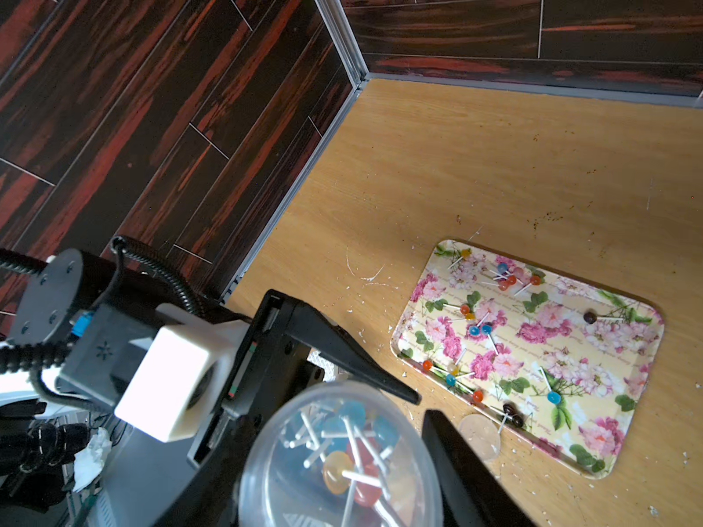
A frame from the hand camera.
Pixel (226, 452) sits 76 mm from the camera.
Judging by eye, pixel (133, 62) is 482 mm from the camera.
Pixel (453, 116) is at a depth of 641 mm.
